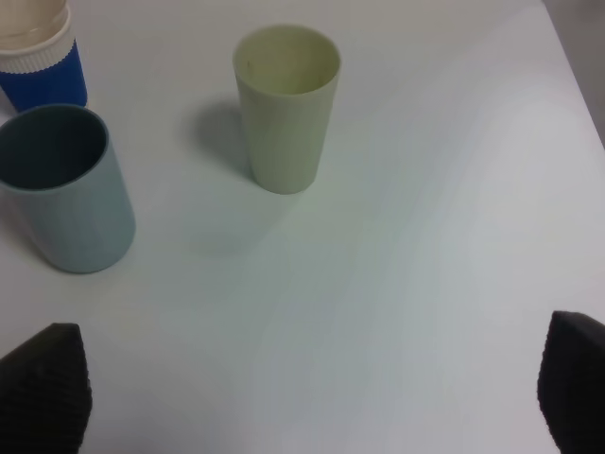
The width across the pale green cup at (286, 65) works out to 5.9 cm.
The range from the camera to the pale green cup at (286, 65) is 41.4 cm.
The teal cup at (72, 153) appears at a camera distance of 38.5 cm.
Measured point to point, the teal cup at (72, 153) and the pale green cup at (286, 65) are 16.1 cm apart.
